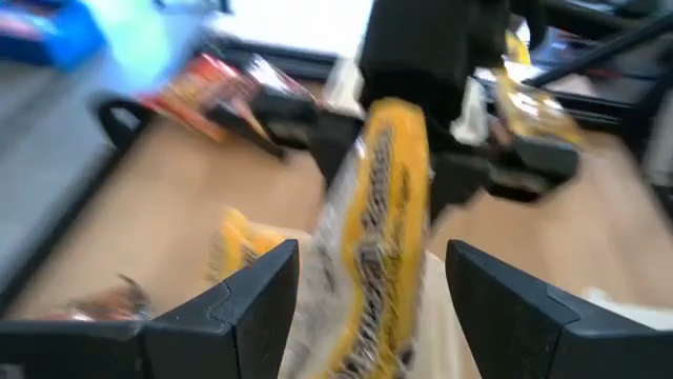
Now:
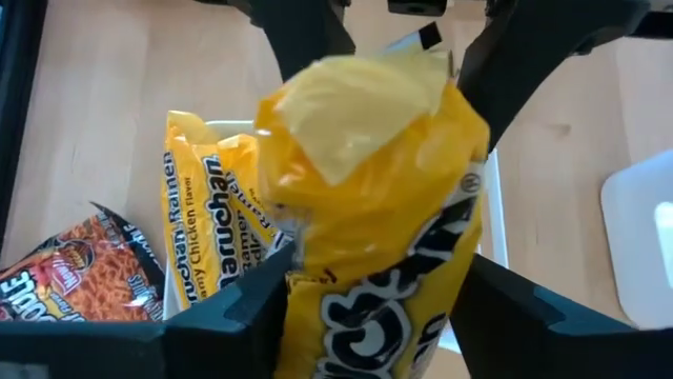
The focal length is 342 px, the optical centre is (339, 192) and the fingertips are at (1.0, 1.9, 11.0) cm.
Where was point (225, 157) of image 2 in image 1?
[258, 248]
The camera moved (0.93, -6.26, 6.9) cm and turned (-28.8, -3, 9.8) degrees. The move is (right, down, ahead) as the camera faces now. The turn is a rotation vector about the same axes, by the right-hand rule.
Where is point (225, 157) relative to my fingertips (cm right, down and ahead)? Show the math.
Same point in image 1: (258, 248)
Lens distortion: small
Without the rotation = (258, 248) rotated by (28.8, 3, -9.8) degrees = (270, 84)
Parallax in y = 84 - 157 = -73 px
Pixels from centre = 84 - 192 = -108 px
Depth = (focal length * move down - pixels from centre * move ahead) / parallax = (342 * (-6.26) - (-108) * 6.9) / (-73) = (-2140.92 - (-745.2)) / (-73) = -1395.72 / (-73) = 19.1 cm
Right of the camera = (x - centre x) * depth / focal length = (225 - 339) * 19.1 / 342 = -6.4 cm
Down from the camera = (y - centre y) * depth / focal length = (157 - 192) * 19.1 / 342 = -2.0 cm
From the fingertips = (right, down, depth) - fingertips = (-6.4, -2.0, 19.1) - (1.0, 1.9, 11.0) = (-7.4, -3.9, 8.1) cm
Would the fingertips close on that exact spot? no
